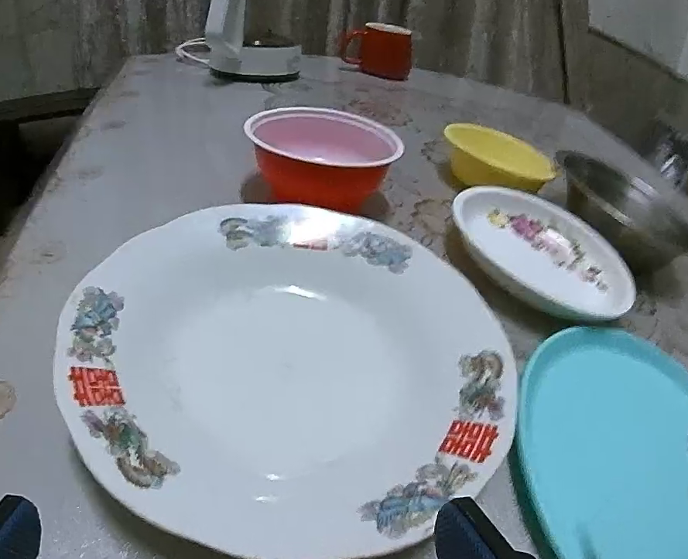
How far is the big white plate at [286, 383] located from the point at [26, 149]? (in cm) Roughly is fine.
201cm
Compute the depth of the point at [617, 474] in camera coordinates. (in cm) Roughly is fine.
20cm
What's farther from the viewpoint: the point at [541, 136] or the big white plate at [286, 383]?
The point at [541, 136]
